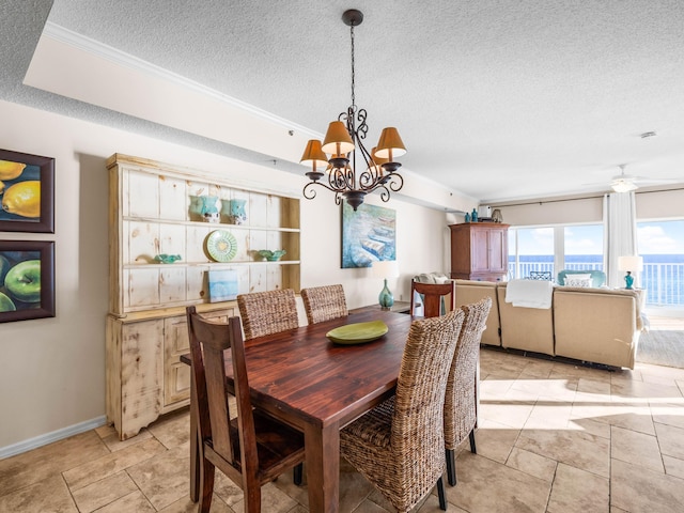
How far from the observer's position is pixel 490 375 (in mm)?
3322

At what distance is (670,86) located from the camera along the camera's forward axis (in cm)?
251

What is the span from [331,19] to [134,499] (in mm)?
2714

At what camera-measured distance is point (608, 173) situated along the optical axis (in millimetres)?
5117

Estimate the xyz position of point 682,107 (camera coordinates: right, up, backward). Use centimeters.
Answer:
(296, 130, -287)

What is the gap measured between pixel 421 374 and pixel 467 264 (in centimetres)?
574

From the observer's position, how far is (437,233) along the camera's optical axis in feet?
22.0

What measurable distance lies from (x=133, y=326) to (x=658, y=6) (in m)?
3.56

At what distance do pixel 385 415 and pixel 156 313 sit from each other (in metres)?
1.80

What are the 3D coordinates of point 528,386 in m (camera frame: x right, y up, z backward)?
(1.72, -1.20, -3.04)

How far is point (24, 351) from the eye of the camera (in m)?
2.07

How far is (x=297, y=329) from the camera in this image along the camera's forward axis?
2.25 metres

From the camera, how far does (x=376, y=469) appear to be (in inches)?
56.1

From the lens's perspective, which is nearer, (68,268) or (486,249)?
(68,268)

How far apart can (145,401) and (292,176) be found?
99.9 inches

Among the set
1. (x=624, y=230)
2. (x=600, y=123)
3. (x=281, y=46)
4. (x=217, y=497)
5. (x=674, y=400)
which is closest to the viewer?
(x=217, y=497)

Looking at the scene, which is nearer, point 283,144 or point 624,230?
point 283,144

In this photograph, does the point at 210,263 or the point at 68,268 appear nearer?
the point at 68,268

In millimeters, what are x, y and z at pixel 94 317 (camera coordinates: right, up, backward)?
(-1755, -436, -2340)

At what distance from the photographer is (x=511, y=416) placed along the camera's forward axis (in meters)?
2.51

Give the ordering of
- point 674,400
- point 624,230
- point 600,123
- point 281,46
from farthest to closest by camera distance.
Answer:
point 624,230 > point 600,123 > point 674,400 > point 281,46

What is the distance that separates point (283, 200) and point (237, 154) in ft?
2.54

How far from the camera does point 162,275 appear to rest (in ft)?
8.83
